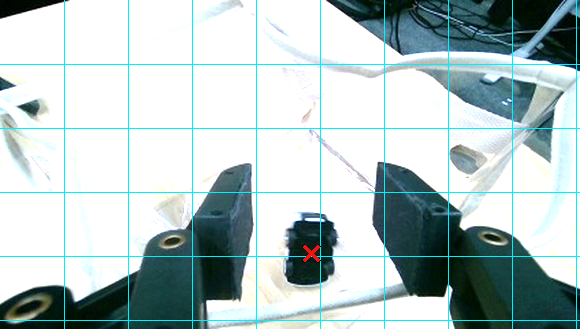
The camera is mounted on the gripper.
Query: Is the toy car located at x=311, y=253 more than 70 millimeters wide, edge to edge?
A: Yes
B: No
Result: B: No
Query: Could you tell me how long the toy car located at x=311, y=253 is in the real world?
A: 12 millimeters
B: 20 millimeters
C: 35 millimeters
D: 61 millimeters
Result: D: 61 millimeters
